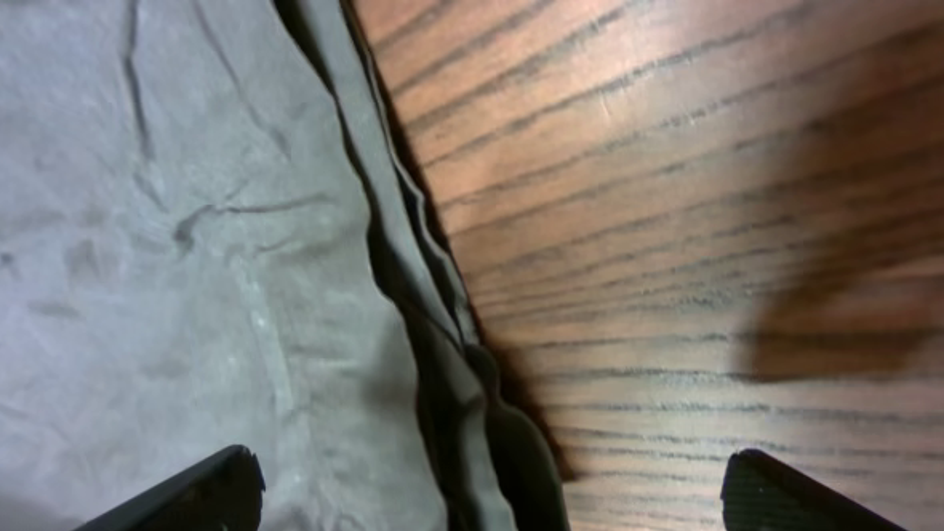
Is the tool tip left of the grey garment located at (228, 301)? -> No
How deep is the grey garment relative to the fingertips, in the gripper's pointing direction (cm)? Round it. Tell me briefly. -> Still 7 cm.
